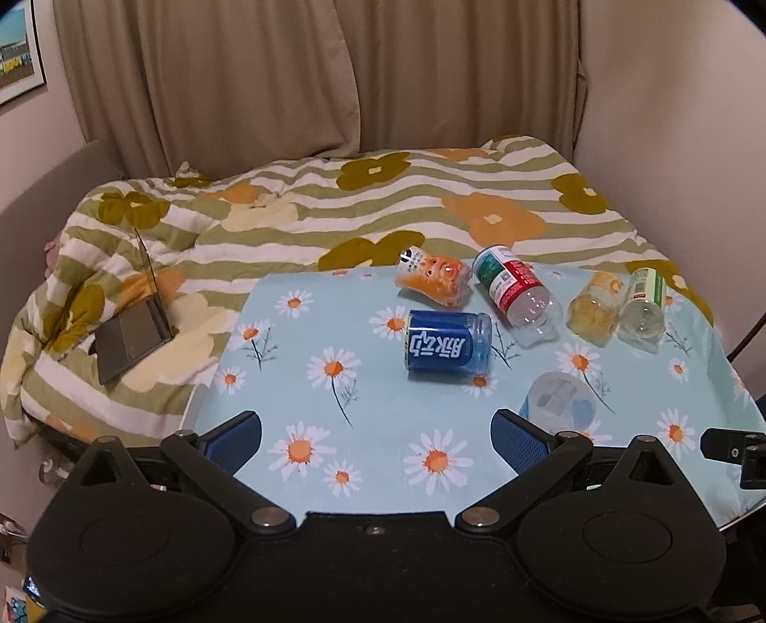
[request] Left or right: which way does the half-open laptop travel to reach the blue-label cup at (448, 346) in this shot?
[reply] Right.
[request] If the green-label cup at (644, 305) stays put, does the half-open laptop need a nudge closer to the camera or farther from the camera to meet it?
[reply] Closer.
[request] The half-open laptop: which way does the green-label cup at (644, 305) have to move to get there, right or left?
[reply] Left.
[request] With the light-blue label as the reference, is the half-open laptop to its left or right in the image?
[reply] Left.
[request] Across the image, toward the yellow cup at (594, 308), which way does the blue-label cup at (448, 346) need to go? Left or right?
[reply] Right.
[request] With the green-label cup at (644, 305) as the fixed target, is the light-blue label moved down or up in the image?
[reply] Up.
[request] From this view, does the blue-label cup at (448, 346) appear narrower than 150 millimeters?
[reply] Yes.
[request] To reach the half-open laptop, which is stationary, would the light-blue label move closer to the camera or farther from the camera?
[reply] Farther.
